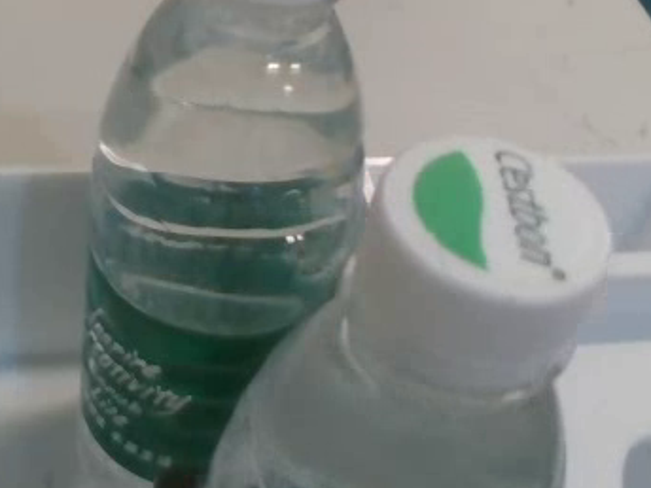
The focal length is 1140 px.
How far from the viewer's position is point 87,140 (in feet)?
1.432

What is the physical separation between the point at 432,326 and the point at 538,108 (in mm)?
377

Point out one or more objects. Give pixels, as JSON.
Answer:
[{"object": "water bottle", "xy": [415, 447]}]

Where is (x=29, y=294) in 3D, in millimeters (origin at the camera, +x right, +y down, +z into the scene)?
(-86, 15, 328)

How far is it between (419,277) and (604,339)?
0.186 meters

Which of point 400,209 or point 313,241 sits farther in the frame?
point 313,241

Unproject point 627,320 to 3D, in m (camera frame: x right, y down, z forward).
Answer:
(0.083, 0.021, 0.325)

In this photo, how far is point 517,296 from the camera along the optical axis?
14.2 cm

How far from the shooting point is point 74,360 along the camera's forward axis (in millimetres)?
352

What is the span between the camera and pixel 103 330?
0.266 metres

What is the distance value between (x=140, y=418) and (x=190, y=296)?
4.7 centimetres

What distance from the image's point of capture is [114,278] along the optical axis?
25.1 cm

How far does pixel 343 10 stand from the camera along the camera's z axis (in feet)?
1.749

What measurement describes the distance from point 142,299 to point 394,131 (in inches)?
9.71

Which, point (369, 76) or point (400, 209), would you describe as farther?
point (369, 76)

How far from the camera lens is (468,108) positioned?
1.631 ft

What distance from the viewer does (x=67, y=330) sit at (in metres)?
0.342

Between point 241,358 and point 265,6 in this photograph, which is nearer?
point 265,6
